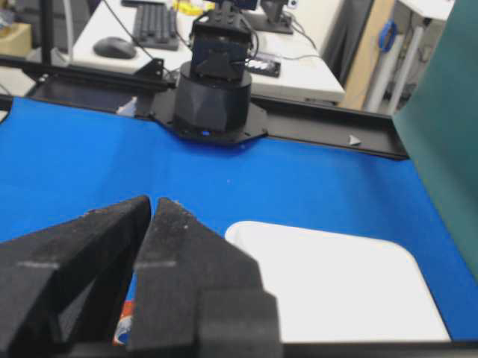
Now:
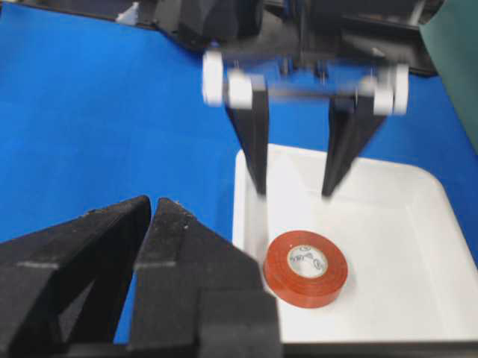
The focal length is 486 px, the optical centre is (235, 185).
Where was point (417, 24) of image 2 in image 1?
[391, 113]
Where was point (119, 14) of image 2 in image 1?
[120, 107]
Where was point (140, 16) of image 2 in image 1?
[138, 109]
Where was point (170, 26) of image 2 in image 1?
[165, 118]
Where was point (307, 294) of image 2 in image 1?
out of view
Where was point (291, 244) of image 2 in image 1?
hidden
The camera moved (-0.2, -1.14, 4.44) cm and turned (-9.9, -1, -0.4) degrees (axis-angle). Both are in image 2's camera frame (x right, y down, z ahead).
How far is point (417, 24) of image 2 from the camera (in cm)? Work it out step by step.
Match in image 1: (391, 113)
Lens distortion: small
Without the rotation = (391, 113) rotated by (9.9, 1, 0.4) degrees = (408, 25)
Parallax in x = 408 - 417 = -9 px, too small to triangulate
Estimated depth: about 75.1 cm
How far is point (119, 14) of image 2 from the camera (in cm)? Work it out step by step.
Match in image 1: (120, 107)
Lens distortion: small
Without the rotation = (120, 107) rotated by (9.9, 1, 0.4) degrees = (125, 17)
Parallax in x = 125 - 119 = 6 px, too small to triangulate
Estimated depth: about 72.6 cm
